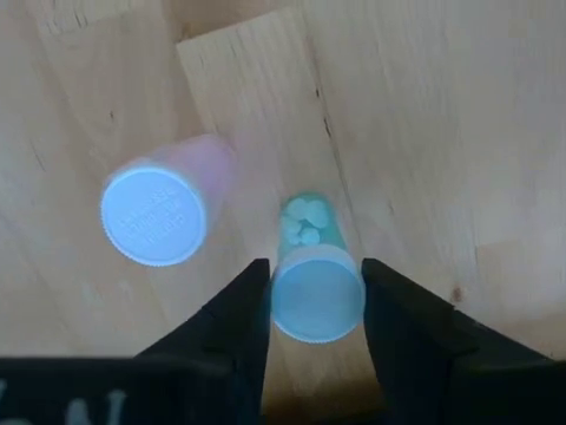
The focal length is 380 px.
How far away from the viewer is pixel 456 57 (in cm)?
13.7

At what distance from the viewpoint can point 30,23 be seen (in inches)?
5.32

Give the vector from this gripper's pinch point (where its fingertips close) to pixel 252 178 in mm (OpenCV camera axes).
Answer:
(-22, -31, 44)

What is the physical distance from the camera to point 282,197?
155mm

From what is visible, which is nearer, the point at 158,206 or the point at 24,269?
the point at 158,206

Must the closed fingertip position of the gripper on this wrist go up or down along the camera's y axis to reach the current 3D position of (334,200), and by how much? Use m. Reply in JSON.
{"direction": "up", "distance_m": 0.023}

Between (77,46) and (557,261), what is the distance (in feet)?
0.696

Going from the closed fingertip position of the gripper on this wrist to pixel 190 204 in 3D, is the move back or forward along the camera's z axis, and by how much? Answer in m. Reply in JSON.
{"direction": "back", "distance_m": 0.018}

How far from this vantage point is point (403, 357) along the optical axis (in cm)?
7.5

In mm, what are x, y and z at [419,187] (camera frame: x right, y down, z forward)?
(55, -10, 153)

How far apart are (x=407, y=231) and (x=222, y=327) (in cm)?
11.4

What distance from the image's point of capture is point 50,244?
0.164 meters

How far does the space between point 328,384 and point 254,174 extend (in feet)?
0.363

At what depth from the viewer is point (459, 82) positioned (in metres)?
0.140

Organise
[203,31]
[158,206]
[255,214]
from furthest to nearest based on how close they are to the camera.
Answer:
[255,214]
[203,31]
[158,206]

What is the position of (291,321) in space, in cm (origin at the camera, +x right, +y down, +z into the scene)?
(0.2, 2.8, 9.8)

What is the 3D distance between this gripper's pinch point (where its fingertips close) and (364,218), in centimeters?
5.6

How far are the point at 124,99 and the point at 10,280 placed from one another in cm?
10.1

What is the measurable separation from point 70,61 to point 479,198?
6.60 inches

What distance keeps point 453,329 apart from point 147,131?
0.127 meters

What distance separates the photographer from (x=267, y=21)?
5.27 inches

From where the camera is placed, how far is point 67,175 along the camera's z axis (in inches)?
6.04

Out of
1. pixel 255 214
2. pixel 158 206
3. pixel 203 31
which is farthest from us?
pixel 255 214

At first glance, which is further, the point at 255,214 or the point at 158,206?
the point at 255,214

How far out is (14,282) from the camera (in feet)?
0.560

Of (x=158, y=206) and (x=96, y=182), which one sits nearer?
(x=158, y=206)

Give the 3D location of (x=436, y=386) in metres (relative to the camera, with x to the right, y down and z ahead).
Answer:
(0.026, 0.029, 0.063)
